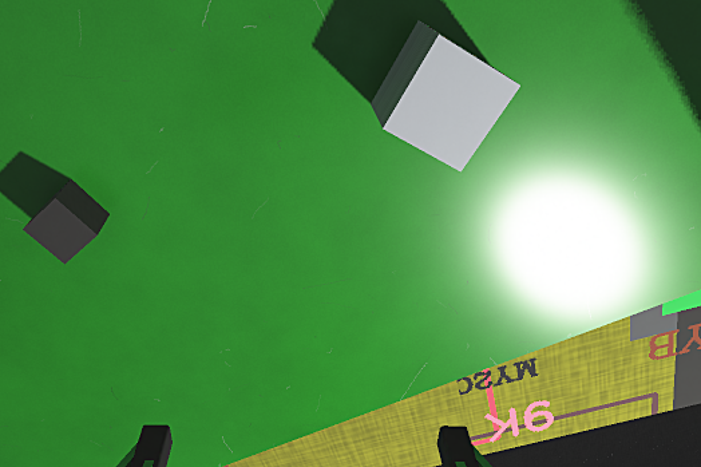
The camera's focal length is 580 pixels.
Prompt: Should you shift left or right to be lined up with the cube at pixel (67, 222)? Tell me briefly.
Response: Left.

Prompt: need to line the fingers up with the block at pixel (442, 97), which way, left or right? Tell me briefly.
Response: Easy: right.

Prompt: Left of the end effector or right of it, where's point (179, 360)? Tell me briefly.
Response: Easy: left.

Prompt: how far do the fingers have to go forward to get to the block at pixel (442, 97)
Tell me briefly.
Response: About 10.6 centimetres, forward only.

